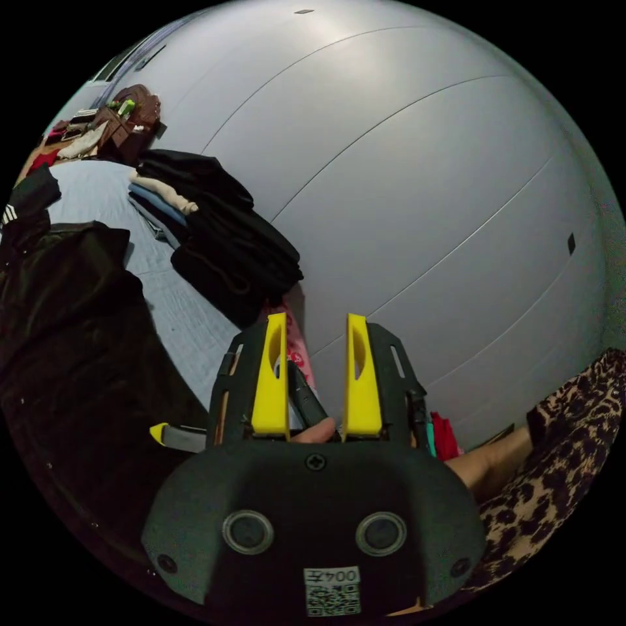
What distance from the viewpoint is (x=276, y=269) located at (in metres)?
0.330

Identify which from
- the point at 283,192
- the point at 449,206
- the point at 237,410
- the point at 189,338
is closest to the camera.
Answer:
the point at 237,410

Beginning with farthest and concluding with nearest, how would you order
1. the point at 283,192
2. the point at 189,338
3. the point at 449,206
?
the point at 283,192 > the point at 449,206 > the point at 189,338

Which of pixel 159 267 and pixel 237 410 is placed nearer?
pixel 237 410

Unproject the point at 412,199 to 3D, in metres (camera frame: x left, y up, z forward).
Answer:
(-0.269, 0.330, 0.400)

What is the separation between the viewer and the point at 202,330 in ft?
1.029

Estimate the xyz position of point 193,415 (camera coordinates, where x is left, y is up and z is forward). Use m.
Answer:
(0.178, -0.141, 0.213)

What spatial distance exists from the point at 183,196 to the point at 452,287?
72.9cm

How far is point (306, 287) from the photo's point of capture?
0.592m

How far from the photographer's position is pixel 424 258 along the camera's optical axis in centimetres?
44.9

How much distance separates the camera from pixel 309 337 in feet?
2.188

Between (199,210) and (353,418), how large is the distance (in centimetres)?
41.2

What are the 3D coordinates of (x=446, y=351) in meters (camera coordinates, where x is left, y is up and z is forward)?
(-0.443, -0.108, 0.519)

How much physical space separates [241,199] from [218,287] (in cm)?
21.7

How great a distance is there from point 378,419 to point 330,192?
577mm

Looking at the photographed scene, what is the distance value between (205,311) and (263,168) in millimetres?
515

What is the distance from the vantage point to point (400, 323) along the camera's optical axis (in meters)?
0.538

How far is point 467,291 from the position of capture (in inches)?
17.04

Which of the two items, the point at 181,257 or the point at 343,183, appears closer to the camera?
the point at 181,257

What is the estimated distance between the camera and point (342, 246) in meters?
0.517

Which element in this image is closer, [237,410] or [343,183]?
[237,410]

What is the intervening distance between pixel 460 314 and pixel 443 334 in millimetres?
84

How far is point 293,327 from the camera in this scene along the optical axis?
0.522 meters
